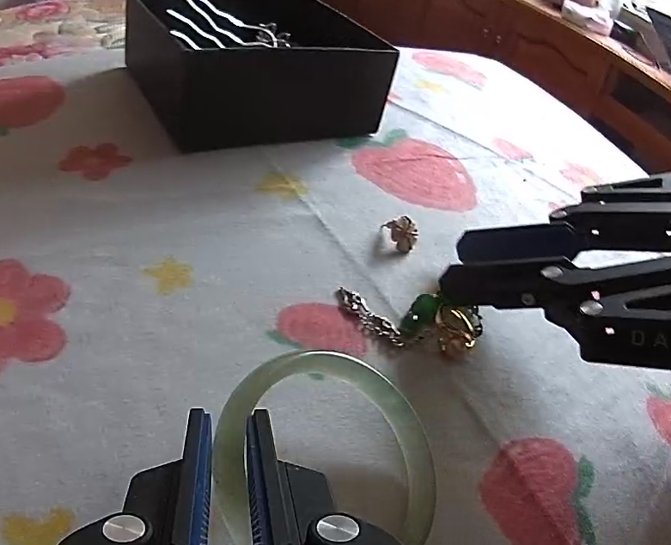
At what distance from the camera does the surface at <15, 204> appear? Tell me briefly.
Close to 201 mm.

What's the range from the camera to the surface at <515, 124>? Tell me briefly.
Somewhere near 403 mm.

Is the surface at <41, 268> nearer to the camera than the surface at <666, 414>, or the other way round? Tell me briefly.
the surface at <41, 268>

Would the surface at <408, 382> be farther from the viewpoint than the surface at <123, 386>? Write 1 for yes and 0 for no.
1

